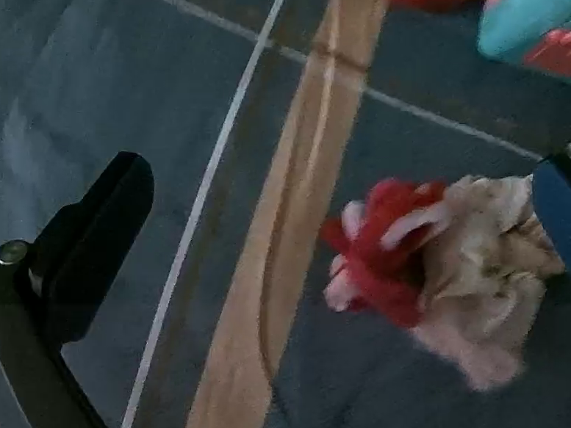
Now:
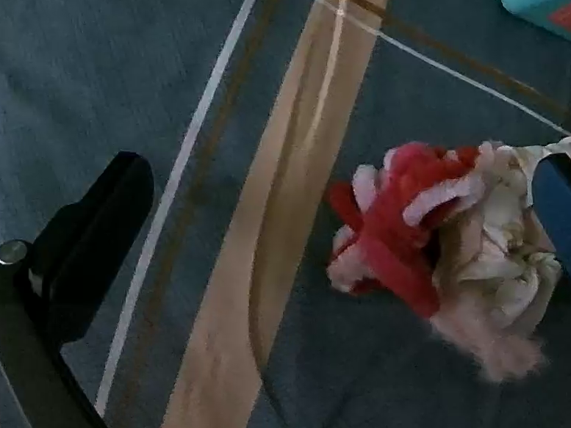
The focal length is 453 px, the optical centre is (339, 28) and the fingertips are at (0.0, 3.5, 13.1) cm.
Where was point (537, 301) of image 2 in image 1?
[517, 314]
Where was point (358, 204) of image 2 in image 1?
[346, 234]
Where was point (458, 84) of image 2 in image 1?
[437, 127]
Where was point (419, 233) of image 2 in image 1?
[397, 256]
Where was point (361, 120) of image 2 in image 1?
[350, 164]
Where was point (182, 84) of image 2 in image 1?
[196, 140]
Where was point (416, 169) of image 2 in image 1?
[391, 200]
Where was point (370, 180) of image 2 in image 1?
[356, 213]
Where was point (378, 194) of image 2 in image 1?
[362, 225]
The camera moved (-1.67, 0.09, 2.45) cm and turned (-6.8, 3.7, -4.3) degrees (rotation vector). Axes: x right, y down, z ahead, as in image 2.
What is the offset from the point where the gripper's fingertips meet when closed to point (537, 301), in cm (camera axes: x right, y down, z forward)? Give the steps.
Match in image 1: (517, 314)
Lens distortion: too large to triangulate
Depth ≈ 11.4 cm
Right of the camera ≈ 6.3 cm
Down from the camera ≈ 8.6 cm
From the fingertips = (right, down, depth) - fingertips = (6.3, 8.6, 11.4) - (0.0, 3.5, 13.1) = (6.3, 5.1, -1.7) cm
Between the fingers? no
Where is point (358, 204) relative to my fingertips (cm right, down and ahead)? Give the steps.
Match in image 1: (346, 234)
Lens distortion: large, but it has little effect on this depth
With the camera's turn undone = (346, 234) rotated by (6.8, -3.7, 4.3) degrees = (304, 171)
Shift in x = 304 - 358 = -54 px
Pixels from centre = 304 - 339 = -35 px
Depth = (focal length * move right - pixels from centre * move ahead) / shift = (453 * (-1.67) - (-35) * 2.45) / (-54) = (-756.51 - (-85.75)) / (-54) = -670.76 / (-54) = 12.4 cm
Right of the camera ≈ 0.6 cm
Down from the camera ≈ 5.1 cm
From the fingertips = (right, down, depth) - fingertips = (0.6, 5.1, 12.4) - (0.0, 3.5, 13.1) = (0.6, 1.6, -0.7) cm
Between the fingers? maybe
